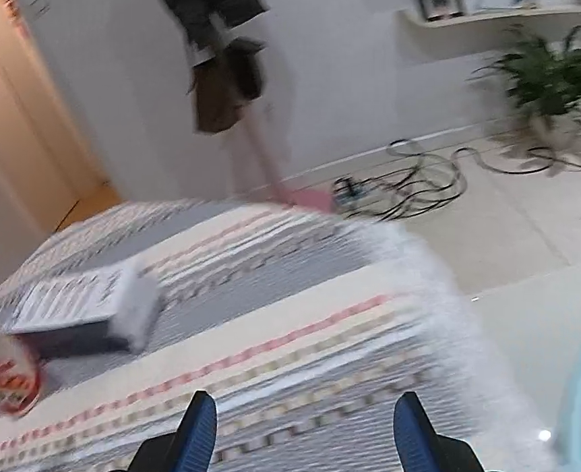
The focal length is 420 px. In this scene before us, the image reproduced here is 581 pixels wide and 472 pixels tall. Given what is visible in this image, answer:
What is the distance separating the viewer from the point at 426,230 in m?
1.341

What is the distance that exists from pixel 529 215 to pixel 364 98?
0.801 metres

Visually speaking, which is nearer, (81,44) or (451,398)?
(451,398)

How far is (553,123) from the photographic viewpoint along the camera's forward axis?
1401mm

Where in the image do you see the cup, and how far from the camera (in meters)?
(3,373), 0.217 meters

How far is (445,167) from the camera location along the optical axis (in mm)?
1606

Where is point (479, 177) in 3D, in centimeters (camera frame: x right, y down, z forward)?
(72.4, -24.9, 148.7)

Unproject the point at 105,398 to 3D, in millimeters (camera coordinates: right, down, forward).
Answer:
(-117, 96, 226)

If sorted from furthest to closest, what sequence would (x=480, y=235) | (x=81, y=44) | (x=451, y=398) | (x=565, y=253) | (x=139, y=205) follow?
(x=81, y=44)
(x=480, y=235)
(x=565, y=253)
(x=139, y=205)
(x=451, y=398)

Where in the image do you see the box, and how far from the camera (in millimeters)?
(86,307), 242 millimeters

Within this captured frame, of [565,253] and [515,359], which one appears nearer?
[515,359]

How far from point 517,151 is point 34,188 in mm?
2988

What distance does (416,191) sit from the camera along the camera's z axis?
153.0cm

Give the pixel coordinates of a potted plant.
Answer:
(544, 74)

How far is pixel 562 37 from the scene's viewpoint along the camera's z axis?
4.641ft

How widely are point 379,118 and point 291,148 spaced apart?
1.296 ft

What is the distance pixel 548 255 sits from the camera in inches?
42.46

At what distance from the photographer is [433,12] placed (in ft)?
4.620

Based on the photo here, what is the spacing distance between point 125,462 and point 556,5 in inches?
81.27

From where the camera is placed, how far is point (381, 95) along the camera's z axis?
5.353ft

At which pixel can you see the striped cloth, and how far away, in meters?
(241, 337), 0.232 meters
